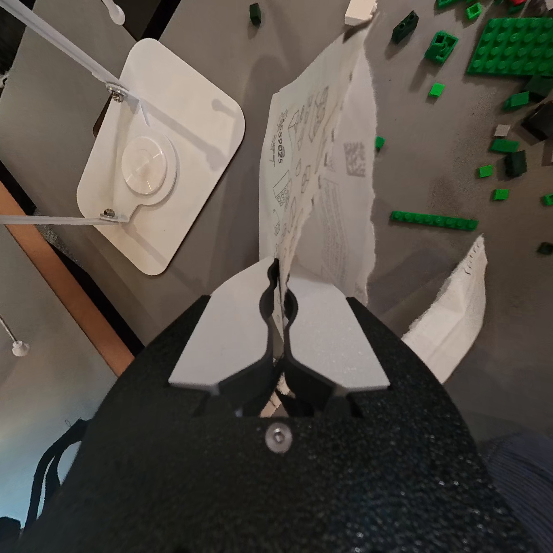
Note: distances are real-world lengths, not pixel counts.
Q1. Now find how far the spot at (104, 209) is from the spot at (212, 261).
A1. Roughly 16.7 centimeters

Q2. I want to know how far the spot at (212, 261) is from the camera.
A2. Roughly 27.4 centimeters

Q3. Work out how far the spot at (82, 296) is from the camera's viewpoint.
A3. Roughly 31.3 centimeters

Q4. Check if the spot at (104, 209) is closer to camera than the spot at (304, 21). True or false?
A4. False

Q5. Guess how far the spot at (399, 230) is from the lens.
A5. Roughly 21.2 centimeters

Q6. Depth of the spot at (496, 472) from the viewer?
A6. Roughly 18.6 centimeters

Q7. Give the depth of the spot at (321, 13) relative to the camera.
A7. Roughly 20.2 centimeters

